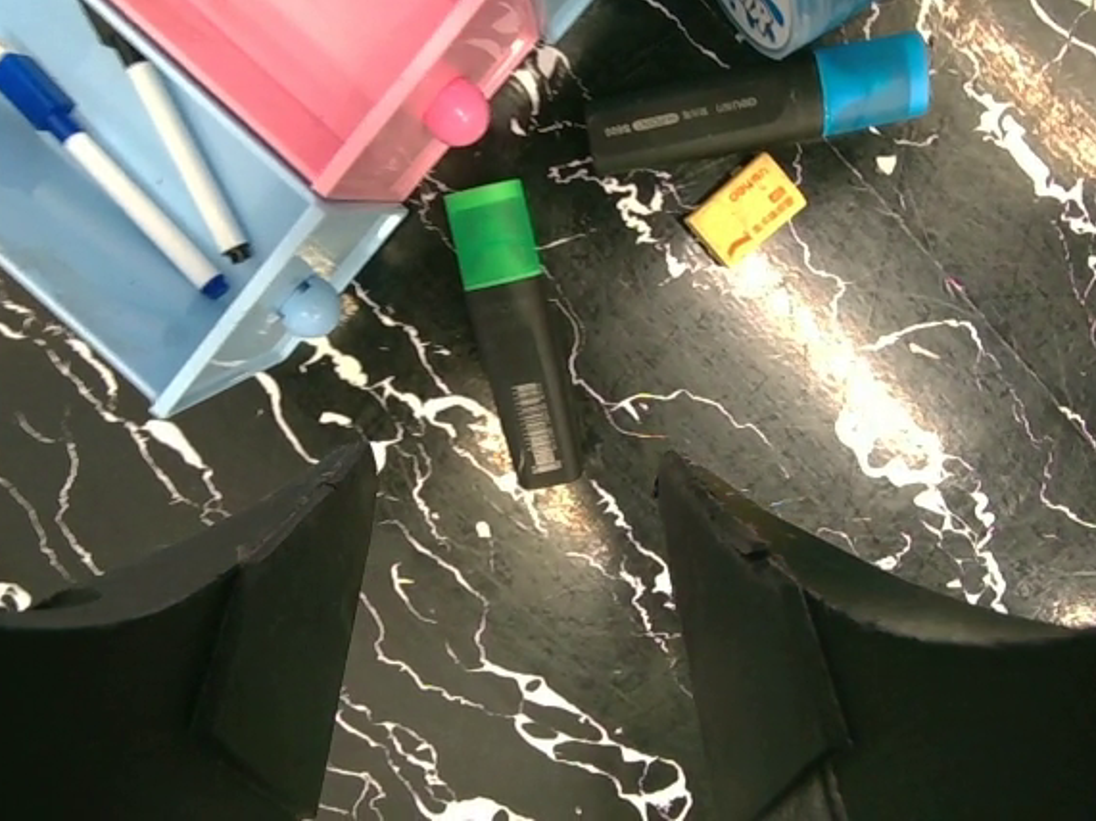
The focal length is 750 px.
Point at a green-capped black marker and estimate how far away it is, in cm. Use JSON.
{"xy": [509, 332], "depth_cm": 25.1}
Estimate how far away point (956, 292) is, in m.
0.252
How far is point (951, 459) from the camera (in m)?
0.262
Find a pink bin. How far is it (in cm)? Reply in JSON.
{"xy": [294, 16], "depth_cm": 24.9}
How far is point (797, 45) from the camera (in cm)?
20.9
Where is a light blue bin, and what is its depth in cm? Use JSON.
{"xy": [25, 265], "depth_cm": 20.2}
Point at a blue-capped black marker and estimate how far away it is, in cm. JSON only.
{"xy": [755, 108], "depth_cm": 23.3}
